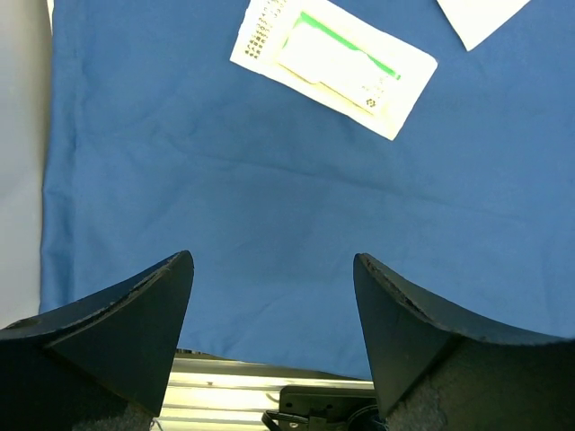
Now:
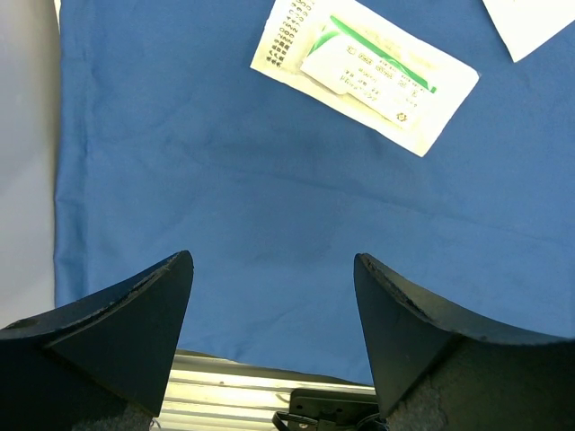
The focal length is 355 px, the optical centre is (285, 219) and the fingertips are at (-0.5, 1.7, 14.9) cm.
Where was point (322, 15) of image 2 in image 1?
[294, 11]
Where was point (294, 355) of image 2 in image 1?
[281, 348]
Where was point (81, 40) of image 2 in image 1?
[72, 38]
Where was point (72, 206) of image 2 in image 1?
[60, 198]
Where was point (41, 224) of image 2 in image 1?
[29, 215]
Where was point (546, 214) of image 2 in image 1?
[512, 193]
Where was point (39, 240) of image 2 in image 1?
[27, 231]
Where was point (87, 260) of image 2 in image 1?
[74, 253]
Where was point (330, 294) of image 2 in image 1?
[313, 282]
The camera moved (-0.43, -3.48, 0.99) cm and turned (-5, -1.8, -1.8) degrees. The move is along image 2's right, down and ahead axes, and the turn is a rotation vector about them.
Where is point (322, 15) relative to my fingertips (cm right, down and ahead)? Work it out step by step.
Match in image 1: (294, 11)
Lens distortion: small
With the camera's turn undone = (294, 11) rotated by (5, 1.8, 1.8) degrees = (313, -33)
Disparity in y = -33 - 15 = -48 px
Pixels from centre = -33 - 219 = -252 px
Depth = (focal length × move down - pixels from centre × move ahead) / disparity = (355 × (-3.48) - (-252) × 0.99) / (-48) = (-1235.4 - (-249.48)) / (-48) = -985.92 / (-48) = 20.5 cm
Right of the camera ≈ 2.2 cm
Down from the camera ≈ -11.9 cm
Offset = (right, down, depth) - fingertips = (2.2, -11.9, 20.5) - (-0.5, 1.7, 14.9) = (2.7, -13.6, 5.6) cm
Between the fingers? no
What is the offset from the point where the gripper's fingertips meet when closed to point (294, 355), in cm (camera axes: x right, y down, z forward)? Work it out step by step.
Match in image 1: (281, 348)
Lens distortion: small
With the camera's turn undone = (281, 348) rotated by (5, 1.8, 1.8) degrees = (289, 314)
Disparity in y = 314 - 355 = -41 px
Pixels from centre = 314 - 219 = 95 px
Depth = (focal length × move down - pixels from centre × move ahead) / disparity = (355 × (-3.48) - 95 × 0.99) / (-41) = (-1235.4 - 94.05) / (-41) = -1329.45 / (-41) = 32.4 cm
Right of the camera = (x - centre x) × depth / focal length = (294 - 285) × 32.4 / 355 = 0.8 cm
Down from the camera = (y - centre y) × depth / focal length = (355 - 219) × 32.4 / 355 = 12.4 cm
Offset = (right, down, depth) - fingertips = (0.8, 12.4, 32.4) - (-0.5, 1.7, 14.9) = (1.3, 10.7, 17.5) cm
Between the fingers? no
